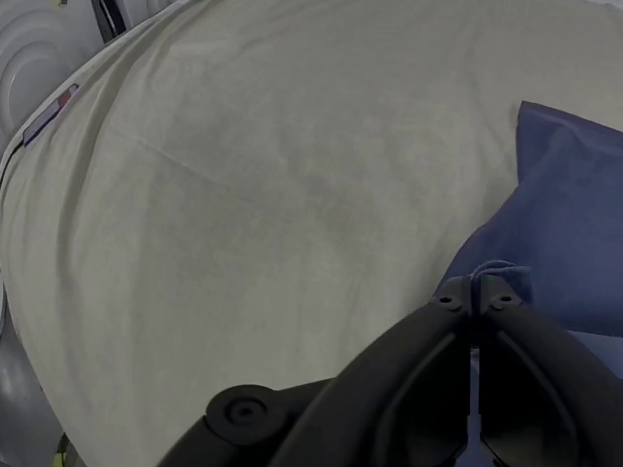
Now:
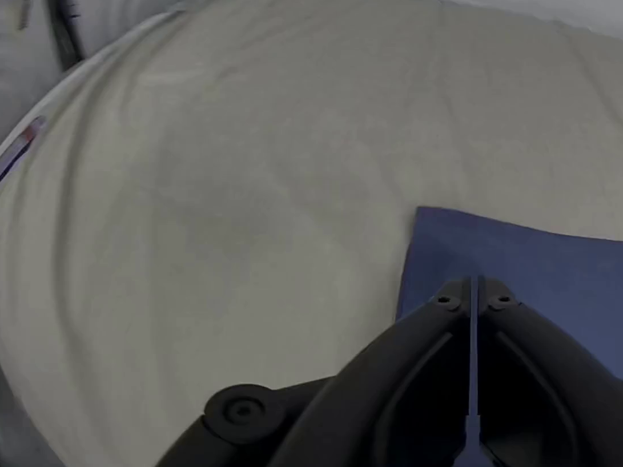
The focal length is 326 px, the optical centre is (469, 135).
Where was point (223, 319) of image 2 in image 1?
[199, 285]
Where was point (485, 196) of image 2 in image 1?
[499, 183]
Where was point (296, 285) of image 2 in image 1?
[274, 259]
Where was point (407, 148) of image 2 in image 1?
[420, 124]
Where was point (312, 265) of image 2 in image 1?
[294, 240]
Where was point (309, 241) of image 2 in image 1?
[297, 215]
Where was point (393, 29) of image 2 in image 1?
[430, 5]
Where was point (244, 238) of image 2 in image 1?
[235, 205]
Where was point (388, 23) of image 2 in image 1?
out of view
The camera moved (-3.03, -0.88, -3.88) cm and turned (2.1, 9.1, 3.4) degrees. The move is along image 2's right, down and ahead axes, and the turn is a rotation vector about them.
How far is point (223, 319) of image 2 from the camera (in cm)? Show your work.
Match in image 1: (199, 285)
Lens distortion: too large to triangulate
Estimated depth ~ 16.6 cm
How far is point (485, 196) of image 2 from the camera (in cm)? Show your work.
Match in image 1: (499, 183)
Lens distortion: small
Without the rotation = (499, 183) rotated by (-2.1, -9.1, -3.4) degrees = (450, 195)
Shift in x = 450 - 485 = -35 px
Pixels from centre = 450 - 469 = -19 px
Depth = (focal length * move right - pixels from centre * move ahead) / shift = (326 * (-3.03) - (-19) * (-3.88)) / (-35) = (-987.78 - 73.72) / (-35) = -1061.5 / (-35) = 30.3 cm
